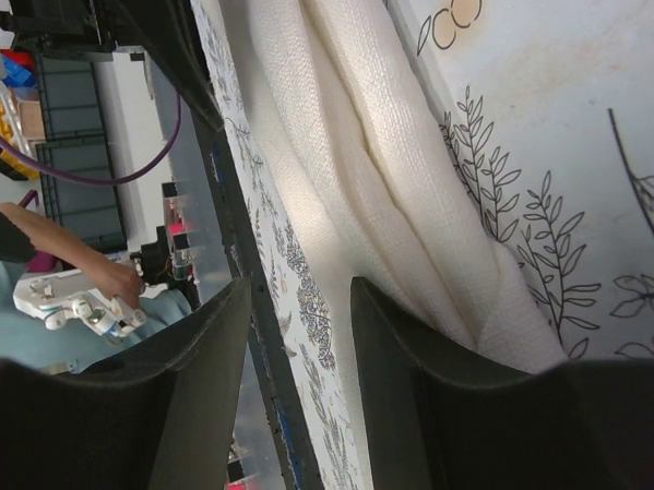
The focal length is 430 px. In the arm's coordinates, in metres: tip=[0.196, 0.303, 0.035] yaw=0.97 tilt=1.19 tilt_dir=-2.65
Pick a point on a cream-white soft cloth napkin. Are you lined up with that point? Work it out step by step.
Cream-white soft cloth napkin: pixel (381, 211)
Going straight down, the gripper lands at: (340, 278)
Gap right in the picture ≈ 0.027 m
Gap up in the picture ≈ 0.037 m
Picture right, in the arm's axes = (cos(yaw), sin(yaw)) = (cos(0.97), sin(0.97)) = (0.565, 0.825)
Picture up, in the arm's axes = (-sin(yaw), cos(yaw)) = (-0.825, 0.565)
Move = gap right × picture right + gap up × picture up = 0.027 × (0.565, 0.825) + 0.037 × (-0.825, 0.565) = (-0.015, 0.043) m
Target = tip + move = (0.196, 0.303) + (-0.015, 0.043) = (0.181, 0.346) m
Distance to move = √((-0.015)² + 0.043²) = 0.046 m
Lined up (within 0.02 m)? 0.046 ≥ 0.02, so no
